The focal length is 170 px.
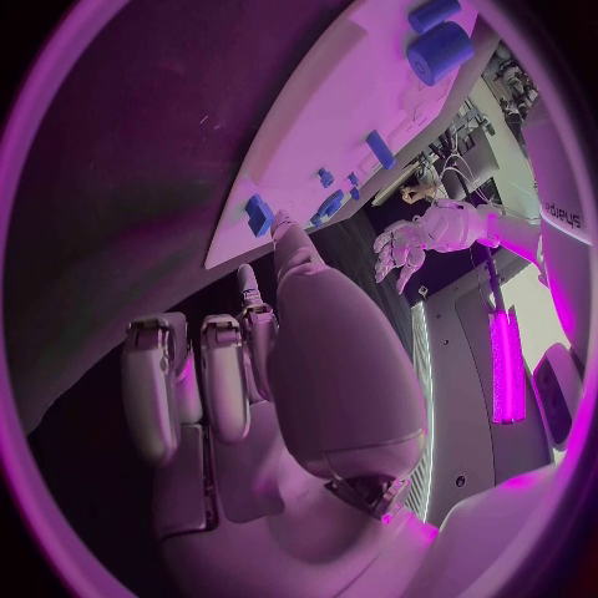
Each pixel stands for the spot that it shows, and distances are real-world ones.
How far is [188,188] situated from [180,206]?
12 millimetres

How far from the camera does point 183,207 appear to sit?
93mm

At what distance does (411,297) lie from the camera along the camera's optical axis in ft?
8.563

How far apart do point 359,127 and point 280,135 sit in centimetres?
8.6

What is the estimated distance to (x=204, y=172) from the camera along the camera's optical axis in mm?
84

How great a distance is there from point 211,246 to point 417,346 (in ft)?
8.394

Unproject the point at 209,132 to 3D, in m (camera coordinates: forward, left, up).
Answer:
(0.065, 0.044, 0.070)

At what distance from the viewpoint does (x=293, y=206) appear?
207mm

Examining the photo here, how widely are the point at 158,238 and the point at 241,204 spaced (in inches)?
2.79

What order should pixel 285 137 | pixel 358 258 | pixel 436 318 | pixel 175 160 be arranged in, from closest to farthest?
pixel 175 160 < pixel 285 137 < pixel 358 258 < pixel 436 318

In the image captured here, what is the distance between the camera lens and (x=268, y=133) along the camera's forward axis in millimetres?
84

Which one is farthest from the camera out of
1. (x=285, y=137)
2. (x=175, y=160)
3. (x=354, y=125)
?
(x=354, y=125)

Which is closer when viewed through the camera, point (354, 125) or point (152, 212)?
point (152, 212)

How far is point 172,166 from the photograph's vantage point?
64 mm

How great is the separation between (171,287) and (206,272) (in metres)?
0.052

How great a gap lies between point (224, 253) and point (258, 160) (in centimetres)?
11.2

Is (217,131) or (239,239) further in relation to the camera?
(239,239)

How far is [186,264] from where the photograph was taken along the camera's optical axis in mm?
149

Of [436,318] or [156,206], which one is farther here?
[436,318]

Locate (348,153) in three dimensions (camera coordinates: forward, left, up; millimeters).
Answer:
(152, -59, 127)

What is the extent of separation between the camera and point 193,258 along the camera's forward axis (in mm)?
152

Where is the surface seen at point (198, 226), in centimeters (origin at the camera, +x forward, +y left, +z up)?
(12.1, 7.9, 4.8)

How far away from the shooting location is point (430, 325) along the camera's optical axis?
1.973 m
